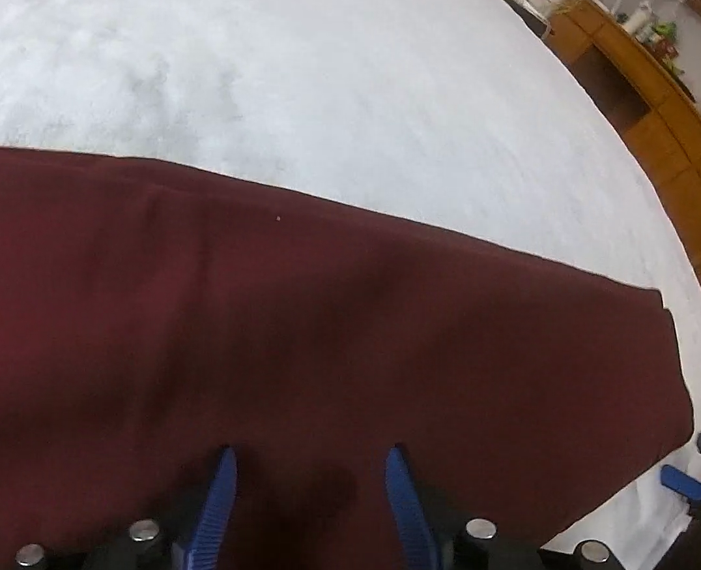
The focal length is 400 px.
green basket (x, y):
Not in frame
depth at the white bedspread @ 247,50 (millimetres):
276
